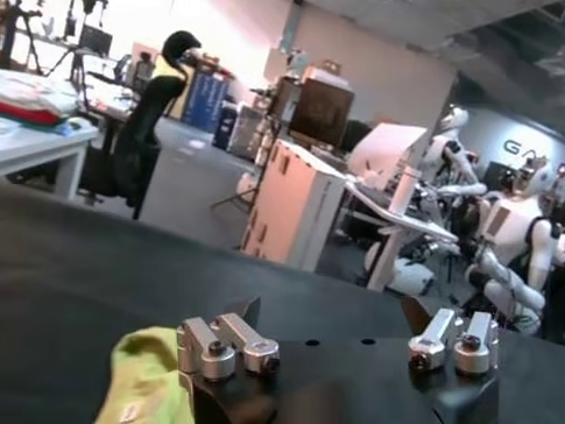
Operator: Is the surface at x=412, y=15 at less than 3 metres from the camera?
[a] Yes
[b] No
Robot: [b] No
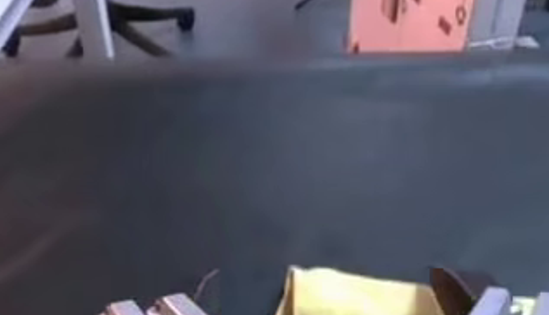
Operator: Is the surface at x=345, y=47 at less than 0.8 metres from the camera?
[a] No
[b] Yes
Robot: [a] No
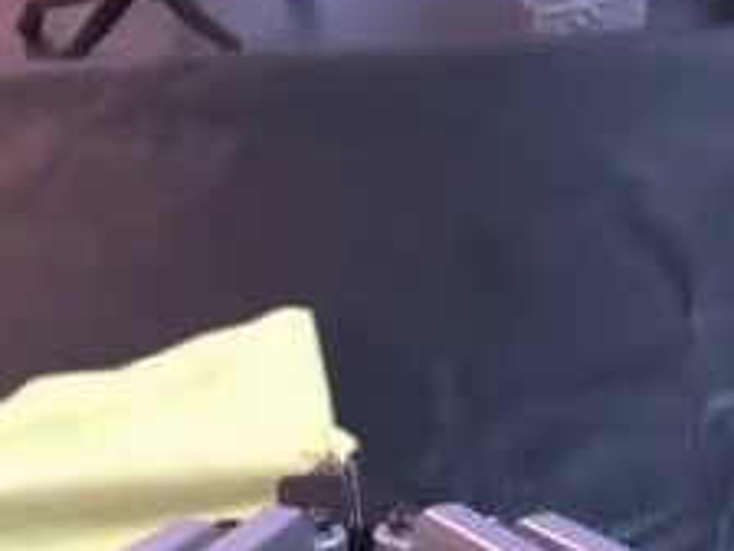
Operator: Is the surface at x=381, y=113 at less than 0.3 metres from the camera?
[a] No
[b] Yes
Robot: [a] No
